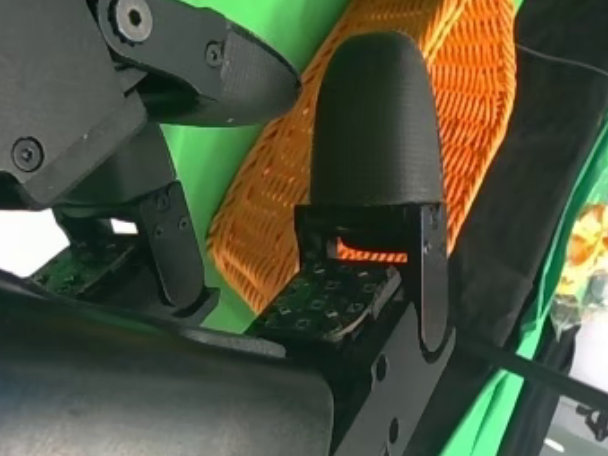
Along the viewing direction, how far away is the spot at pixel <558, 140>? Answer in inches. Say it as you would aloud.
Forty inches.
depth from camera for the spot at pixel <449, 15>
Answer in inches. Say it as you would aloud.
Sixteen inches.
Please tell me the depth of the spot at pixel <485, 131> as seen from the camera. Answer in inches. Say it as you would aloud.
Twenty-one inches.
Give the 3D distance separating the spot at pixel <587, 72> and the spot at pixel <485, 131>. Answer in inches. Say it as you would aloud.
Twenty-four inches.
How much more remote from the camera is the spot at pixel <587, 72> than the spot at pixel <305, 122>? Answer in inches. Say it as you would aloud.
Twenty-six inches.
